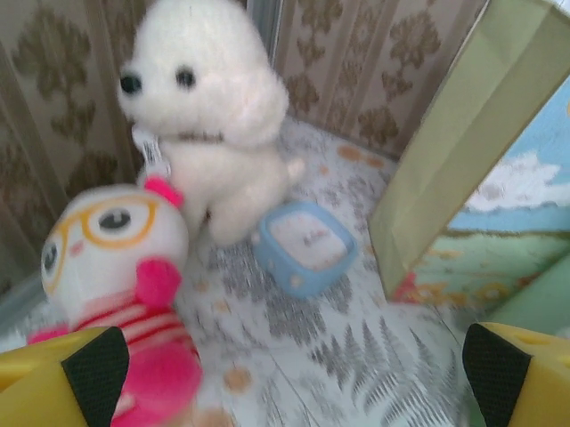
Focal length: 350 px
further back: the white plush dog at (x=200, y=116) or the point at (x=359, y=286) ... The point at (x=359, y=286).
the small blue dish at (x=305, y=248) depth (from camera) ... 34.9 centimeters.
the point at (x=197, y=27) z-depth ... 25.0 centimeters.
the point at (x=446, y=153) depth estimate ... 28.3 centimeters.
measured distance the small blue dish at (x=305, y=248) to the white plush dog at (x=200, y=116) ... 16.0 centimeters.
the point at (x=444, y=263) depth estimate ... 31.1 centimeters.
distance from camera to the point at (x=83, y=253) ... 24.6 centimeters.
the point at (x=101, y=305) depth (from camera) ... 23.5 centimeters.
